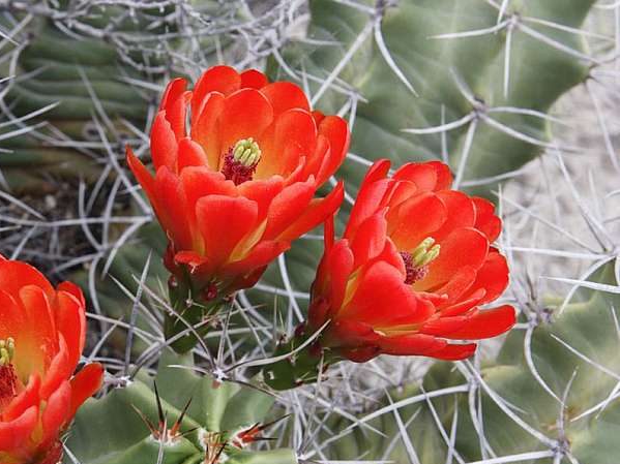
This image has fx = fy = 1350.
The depth at the orange cactus flower located at (405, 276) is 30.5 cm.
The real-world distance between the spot at (377, 309) and the orange cactus flower located at (405, 276) is approximately 1.1 cm.
Looking through the camera, the spot at (472, 290) is about 31.3 cm away.
The camera is separated from the spot at (377, 309) by 30.1 cm.
